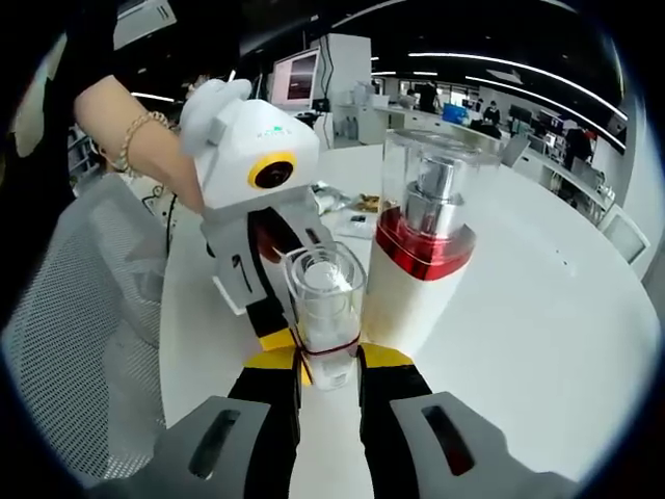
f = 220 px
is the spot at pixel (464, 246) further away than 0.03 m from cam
yep
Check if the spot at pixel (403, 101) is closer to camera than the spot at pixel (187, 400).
nope
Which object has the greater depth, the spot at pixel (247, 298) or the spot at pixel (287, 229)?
The spot at pixel (287, 229) sits farther back.
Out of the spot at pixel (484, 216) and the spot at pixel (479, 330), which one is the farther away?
The spot at pixel (484, 216) sits farther back.
